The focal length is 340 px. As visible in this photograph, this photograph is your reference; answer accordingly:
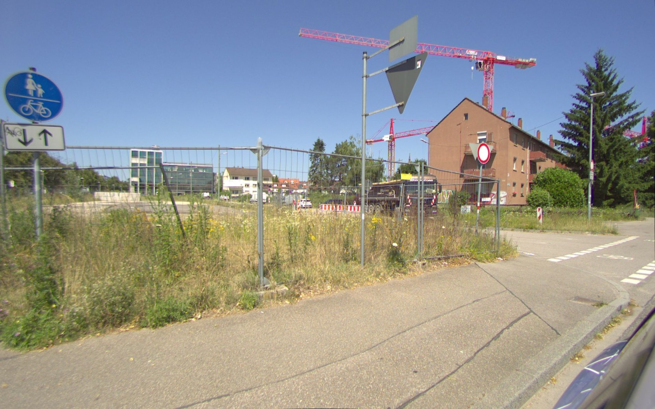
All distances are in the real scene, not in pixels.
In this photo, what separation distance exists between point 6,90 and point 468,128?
4138 centimetres

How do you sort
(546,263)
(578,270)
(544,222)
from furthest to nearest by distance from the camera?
(544,222)
(546,263)
(578,270)

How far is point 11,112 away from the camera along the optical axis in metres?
4.20

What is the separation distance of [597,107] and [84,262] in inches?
1946

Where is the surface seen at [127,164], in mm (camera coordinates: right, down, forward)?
(-2506, -443, 4341)

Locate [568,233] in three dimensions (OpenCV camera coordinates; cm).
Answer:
(1175, 155, 1624)

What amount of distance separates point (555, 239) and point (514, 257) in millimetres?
7499

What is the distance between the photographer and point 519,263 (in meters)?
7.68

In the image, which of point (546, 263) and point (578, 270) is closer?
point (578, 270)

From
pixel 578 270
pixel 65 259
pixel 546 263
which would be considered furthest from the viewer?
pixel 546 263

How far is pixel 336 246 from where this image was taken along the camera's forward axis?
575 cm

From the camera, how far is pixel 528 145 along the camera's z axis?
42.0 meters

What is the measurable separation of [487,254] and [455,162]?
116 ft

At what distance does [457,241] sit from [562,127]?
4206cm

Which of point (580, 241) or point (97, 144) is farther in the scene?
point (580, 241)

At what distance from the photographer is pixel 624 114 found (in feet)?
127

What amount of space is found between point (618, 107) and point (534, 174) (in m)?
11.0

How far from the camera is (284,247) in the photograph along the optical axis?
5.31 m

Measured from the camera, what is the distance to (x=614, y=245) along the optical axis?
11816 mm

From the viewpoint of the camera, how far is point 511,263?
7.62 meters

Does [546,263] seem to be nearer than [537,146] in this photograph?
Yes

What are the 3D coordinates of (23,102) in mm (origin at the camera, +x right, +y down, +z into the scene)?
(-3788, -1194, 4281)

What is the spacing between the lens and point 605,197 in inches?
1473
